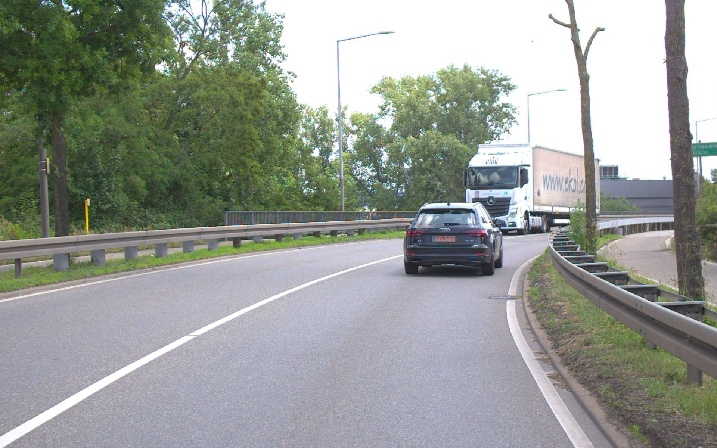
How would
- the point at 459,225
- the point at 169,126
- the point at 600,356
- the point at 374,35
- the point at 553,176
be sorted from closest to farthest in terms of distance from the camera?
the point at 600,356 → the point at 459,225 → the point at 169,126 → the point at 374,35 → the point at 553,176

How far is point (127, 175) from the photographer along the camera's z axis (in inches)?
1458

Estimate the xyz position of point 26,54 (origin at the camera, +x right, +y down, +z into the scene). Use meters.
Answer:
(-6.57, -3.26, 25.48)

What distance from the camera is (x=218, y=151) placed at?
43.6 metres

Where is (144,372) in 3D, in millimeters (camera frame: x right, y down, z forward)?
(-1874, 1344, 11330)

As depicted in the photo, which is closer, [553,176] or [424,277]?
[424,277]

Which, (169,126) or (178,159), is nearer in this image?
(178,159)

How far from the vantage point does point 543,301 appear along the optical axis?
18376mm

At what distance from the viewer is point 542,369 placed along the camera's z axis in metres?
11.9

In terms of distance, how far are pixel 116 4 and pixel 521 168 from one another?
35.3 meters

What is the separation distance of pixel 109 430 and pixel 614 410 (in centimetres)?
354

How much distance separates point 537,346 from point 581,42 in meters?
11.7

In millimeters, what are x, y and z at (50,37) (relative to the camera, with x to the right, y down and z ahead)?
(-5798, -3426, 24275)

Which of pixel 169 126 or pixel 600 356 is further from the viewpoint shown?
pixel 169 126

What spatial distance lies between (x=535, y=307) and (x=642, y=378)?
8248 mm

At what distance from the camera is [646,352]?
450 inches

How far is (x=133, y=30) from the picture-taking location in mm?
25673

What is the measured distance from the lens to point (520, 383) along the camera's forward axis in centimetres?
1084

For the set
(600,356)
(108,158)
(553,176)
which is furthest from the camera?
(553,176)

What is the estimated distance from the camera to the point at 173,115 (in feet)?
143

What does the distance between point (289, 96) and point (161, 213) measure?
29.5 feet

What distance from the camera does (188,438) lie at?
8.30 meters

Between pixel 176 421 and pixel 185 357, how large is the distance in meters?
3.49
